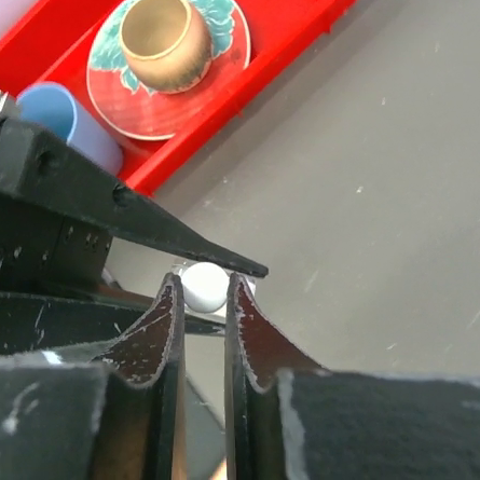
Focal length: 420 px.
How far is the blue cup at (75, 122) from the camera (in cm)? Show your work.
Physical size ≈ 13.0 cm
Edges: (23, 90), (121, 151)
Size in the image = √((121 − 23)² + (151 − 90)²) = 115 px
Depth = focal length × physical size / size in the image = 420 × 13.0 / 115 = 47.5 cm
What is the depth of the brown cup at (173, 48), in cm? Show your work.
Physical size ≈ 11.0 cm
Edges: (126, 12), (205, 73)
Size in the image = √((205 − 126)² + (73 − 12)²) = 100 px
Depth = focal length × physical size / size in the image = 420 × 11.0 / 100 = 46.2 cm
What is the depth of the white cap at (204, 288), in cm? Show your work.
Physical size ≈ 1.3 cm
Edges: (183, 288), (227, 288)
Size in the image = 227 − 183 = 44 px
Depth = focal length × physical size / size in the image = 420 × 1.3 / 44 = 12.4 cm
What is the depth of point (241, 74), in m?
0.44
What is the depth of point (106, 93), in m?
0.55
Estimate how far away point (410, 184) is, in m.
0.46
